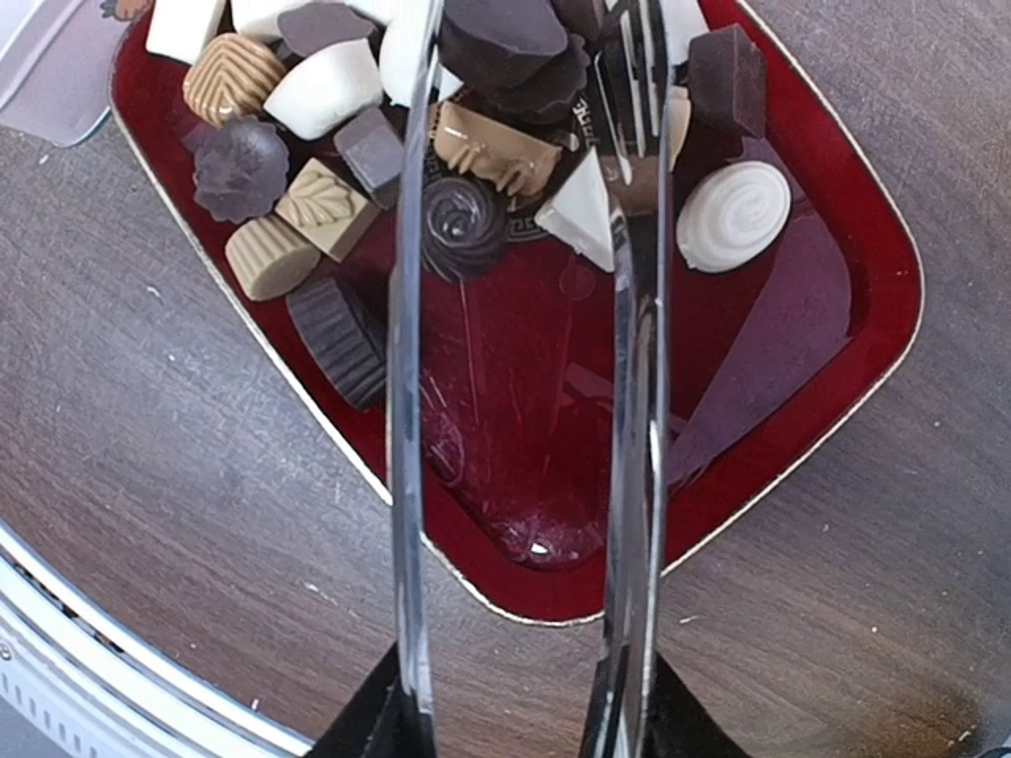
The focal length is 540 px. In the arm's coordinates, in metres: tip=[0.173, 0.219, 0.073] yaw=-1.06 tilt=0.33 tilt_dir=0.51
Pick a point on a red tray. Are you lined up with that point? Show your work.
Red tray: pixel (787, 340)
Where the gripper would land: (521, 539)
Gap right in the image ≈ 0.084 m
Gap up in the image ≈ 0.060 m
Image right, in the arm's axes = (cos(yaw), sin(yaw)) = (cos(-1.06), sin(-1.06)) = (0.489, -0.872)
Image up, in the arm's axes = (-sin(yaw), cos(yaw)) = (0.872, 0.489)
Move = gap right × image right + gap up × image up = 0.084 × (0.489, -0.872) + 0.060 × (0.872, 0.489) = (0.093, -0.044) m
Target = tip + move = (0.173, 0.219) + (0.093, -0.044) = (0.266, 0.175) m
Distance to move = √(0.093² + (-0.044)²) = 0.103 m
Lined up (within 0.02 m)? 0.103 ≥ 0.02, so no
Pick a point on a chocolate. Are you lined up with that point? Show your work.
Chocolate: pixel (724, 59)
Where the gripper would land: (521, 539)
Gap right in the image ≈ 0.056 m
Gap up in the image ≈ 0.134 m
Image right, in the arm's axes = (cos(yaw), sin(yaw)) = (cos(-1.06), sin(-1.06)) = (0.489, -0.872)
Image up, in the arm's axes = (-sin(yaw), cos(yaw)) = (0.872, 0.489)
Move = gap right × image right + gap up × image up = 0.056 × (0.489, -0.872) + 0.134 × (0.872, 0.489) = (0.144, 0.017) m
Target = tip + move = (0.173, 0.219) + (0.144, 0.017) = (0.317, 0.236) m
Distance to move = √(0.144² + 0.017²) = 0.145 m
Lined up (within 0.02 m)? 0.145 ≥ 0.02, so no
